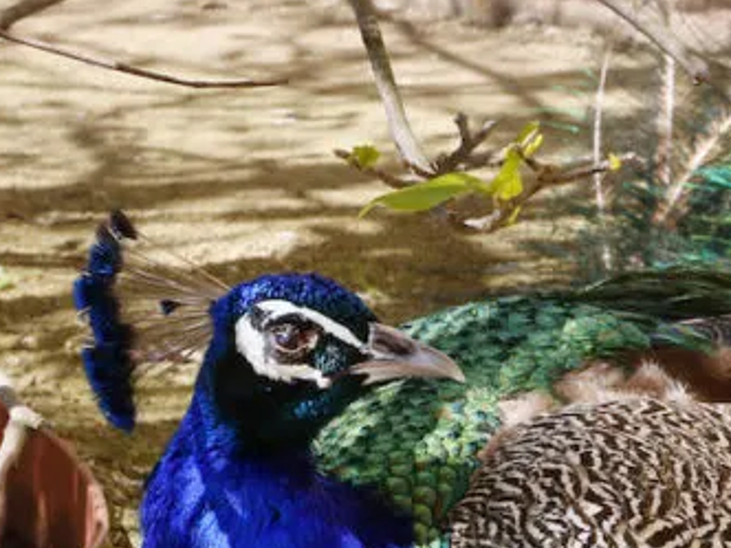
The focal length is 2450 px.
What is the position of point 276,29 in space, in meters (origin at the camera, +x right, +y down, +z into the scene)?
(-0.26, -0.71, 7.14)

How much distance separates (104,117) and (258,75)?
0.43m

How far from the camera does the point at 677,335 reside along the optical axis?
10.9 ft

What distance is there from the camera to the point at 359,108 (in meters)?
6.26

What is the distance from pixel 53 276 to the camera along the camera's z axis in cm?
508

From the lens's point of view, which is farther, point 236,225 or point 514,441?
point 236,225

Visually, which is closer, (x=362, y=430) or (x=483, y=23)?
(x=362, y=430)

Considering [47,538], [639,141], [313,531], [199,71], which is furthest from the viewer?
[199,71]

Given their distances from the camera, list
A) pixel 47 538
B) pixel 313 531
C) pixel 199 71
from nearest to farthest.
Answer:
pixel 313 531, pixel 47 538, pixel 199 71

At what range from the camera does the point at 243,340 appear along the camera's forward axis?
251 cm

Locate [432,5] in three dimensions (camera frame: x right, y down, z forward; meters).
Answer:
(0.20, -0.79, 7.29)

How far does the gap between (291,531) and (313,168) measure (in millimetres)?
3291

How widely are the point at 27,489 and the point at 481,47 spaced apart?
3281 millimetres

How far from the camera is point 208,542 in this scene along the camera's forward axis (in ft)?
8.48

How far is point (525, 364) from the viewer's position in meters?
3.15

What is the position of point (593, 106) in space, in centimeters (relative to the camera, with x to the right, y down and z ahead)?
(48, -35, 514)

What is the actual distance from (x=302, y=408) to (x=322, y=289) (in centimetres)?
12

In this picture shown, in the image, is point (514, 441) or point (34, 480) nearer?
point (514, 441)

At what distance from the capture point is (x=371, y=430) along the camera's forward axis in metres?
2.75

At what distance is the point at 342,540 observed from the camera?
8.39 feet

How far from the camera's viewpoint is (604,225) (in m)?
4.52

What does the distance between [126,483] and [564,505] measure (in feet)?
4.96

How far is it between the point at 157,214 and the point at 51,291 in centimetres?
57
